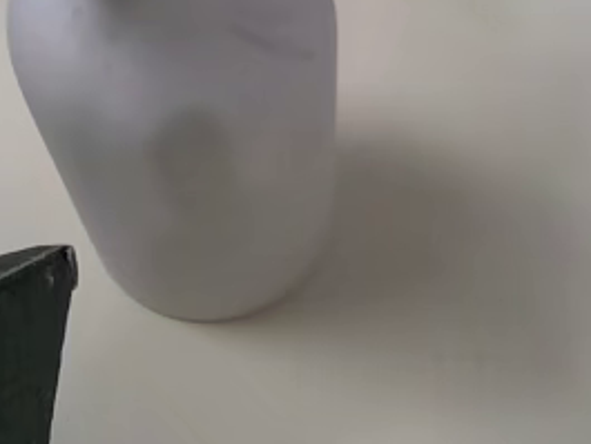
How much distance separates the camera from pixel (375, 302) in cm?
roughly 26.0cm

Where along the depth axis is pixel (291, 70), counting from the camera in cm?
roughly 18.5cm

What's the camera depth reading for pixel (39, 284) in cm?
roughly 8.9cm

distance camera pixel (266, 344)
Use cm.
roughly 25.4cm

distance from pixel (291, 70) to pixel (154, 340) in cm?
roughly 10.4cm

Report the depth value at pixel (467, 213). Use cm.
roughly 27.5cm

